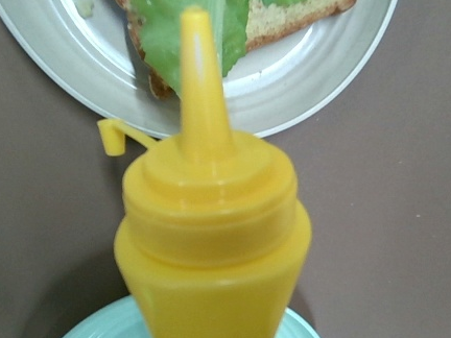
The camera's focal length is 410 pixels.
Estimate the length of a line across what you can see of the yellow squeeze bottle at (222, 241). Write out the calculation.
True span ≈ 4.8 cm
Opposite edges: (125, 209), (301, 267)
Span in pixels = √((301 - 125)² + (267 - 209)²) = 185 px
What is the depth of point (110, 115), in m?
0.197
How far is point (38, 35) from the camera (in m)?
0.188
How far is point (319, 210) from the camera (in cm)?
26.4
